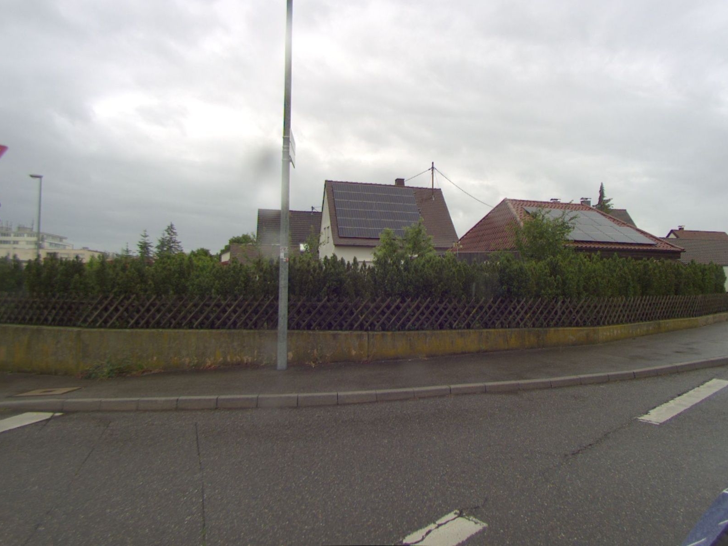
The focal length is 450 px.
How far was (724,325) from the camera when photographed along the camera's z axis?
1189cm

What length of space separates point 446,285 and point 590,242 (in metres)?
12.7

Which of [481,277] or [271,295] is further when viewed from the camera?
[481,277]

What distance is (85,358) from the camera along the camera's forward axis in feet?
25.9

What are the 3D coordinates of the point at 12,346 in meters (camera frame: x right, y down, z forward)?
(-6.43, 1.29, 8.46)

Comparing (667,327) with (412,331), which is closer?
(412,331)

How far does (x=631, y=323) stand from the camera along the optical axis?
986 cm

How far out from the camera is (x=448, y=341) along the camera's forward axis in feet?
26.9

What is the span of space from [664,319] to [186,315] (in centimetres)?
1073

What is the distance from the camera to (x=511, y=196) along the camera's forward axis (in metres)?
22.0

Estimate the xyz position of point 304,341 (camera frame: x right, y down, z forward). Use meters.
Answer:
(-1.02, 1.12, 7.77)

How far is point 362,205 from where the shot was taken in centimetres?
3275

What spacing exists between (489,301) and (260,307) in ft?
14.1

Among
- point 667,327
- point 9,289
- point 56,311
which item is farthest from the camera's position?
point 667,327

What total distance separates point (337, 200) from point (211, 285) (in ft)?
81.5

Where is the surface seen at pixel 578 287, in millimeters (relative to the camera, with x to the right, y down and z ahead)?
(4520, 295, 9389)

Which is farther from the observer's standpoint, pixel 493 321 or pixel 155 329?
pixel 493 321

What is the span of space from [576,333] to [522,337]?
4.25 ft

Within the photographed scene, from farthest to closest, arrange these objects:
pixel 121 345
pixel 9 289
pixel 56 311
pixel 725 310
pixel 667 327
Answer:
pixel 725 310 > pixel 667 327 > pixel 9 289 > pixel 56 311 > pixel 121 345

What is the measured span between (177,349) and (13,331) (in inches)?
129

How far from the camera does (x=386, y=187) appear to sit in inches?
1351

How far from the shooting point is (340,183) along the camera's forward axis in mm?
33532

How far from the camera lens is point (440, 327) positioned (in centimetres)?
828
